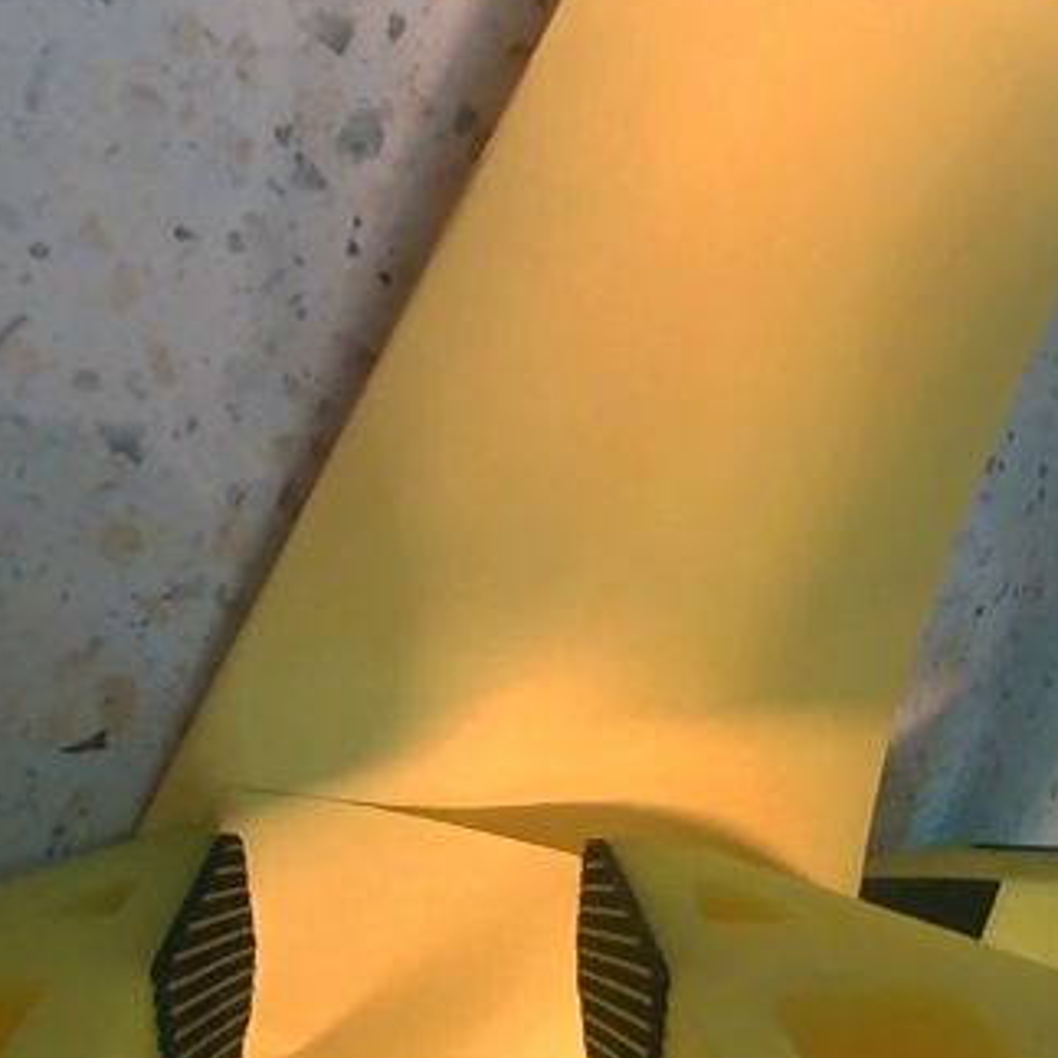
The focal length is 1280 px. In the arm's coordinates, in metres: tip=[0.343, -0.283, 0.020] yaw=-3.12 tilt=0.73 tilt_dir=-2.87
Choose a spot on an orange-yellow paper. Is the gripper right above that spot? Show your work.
Orange-yellow paper: at (607, 574)
Spot straight below the gripper: (335, 836)
Offset right in the image: about 0.030 m
Offset up in the image: about 0.013 m
Image right, in the arm's axes = (cos(yaw), sin(yaw)) = (cos(-3.12), sin(-3.12)) = (-1.000, -0.022)
Image up, in the arm's axes = (-sin(yaw), cos(yaw)) = (0.022, -1.000)
Move = offset right * image right + offset up * image up = 0.030 * (-1.000, -0.022) + 0.013 * (0.022, -1.000) = (-0.030, -0.014) m
New position = tip + move = (0.343, -0.283) + (-0.030, -0.014) = (0.313, -0.297) m
Distance to move = sqrt((-0.030)^2 + (-0.014)^2) = 0.033 m
Lined up (within 0.02 m)? 0.033 >= 0.02, so no
